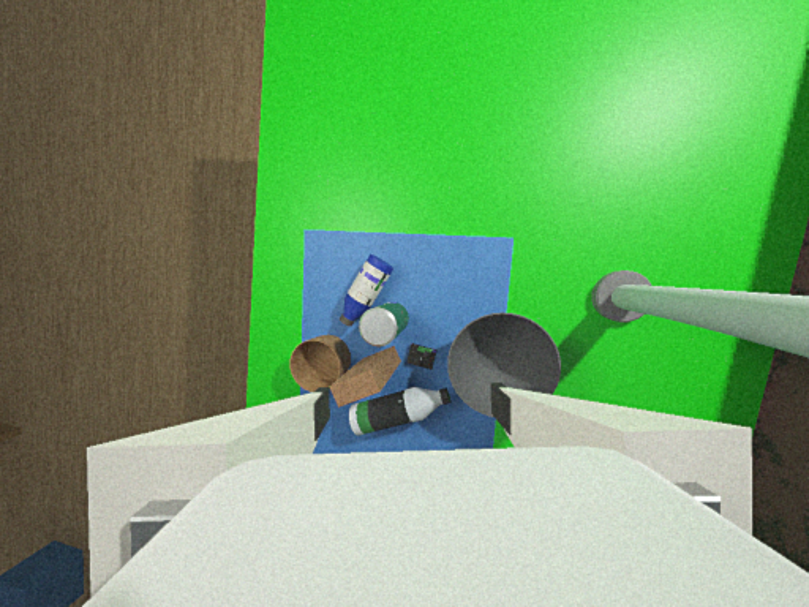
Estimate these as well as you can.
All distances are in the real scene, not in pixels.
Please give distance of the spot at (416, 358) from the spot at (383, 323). ~14.6 centimeters
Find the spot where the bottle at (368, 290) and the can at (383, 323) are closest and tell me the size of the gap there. ~1.4 centimeters
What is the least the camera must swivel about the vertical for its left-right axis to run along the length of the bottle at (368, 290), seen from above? ~58°
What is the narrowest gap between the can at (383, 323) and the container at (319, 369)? ~8.4 centimeters
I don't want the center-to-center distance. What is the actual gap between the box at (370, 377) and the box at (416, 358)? ~1.3 centimeters
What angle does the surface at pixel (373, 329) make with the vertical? ~90°
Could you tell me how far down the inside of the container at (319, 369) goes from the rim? ~6.1 centimeters
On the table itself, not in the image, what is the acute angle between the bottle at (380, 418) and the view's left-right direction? ~19°
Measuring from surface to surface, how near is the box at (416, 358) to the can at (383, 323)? ~3.1 centimeters
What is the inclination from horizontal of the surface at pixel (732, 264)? ~0°
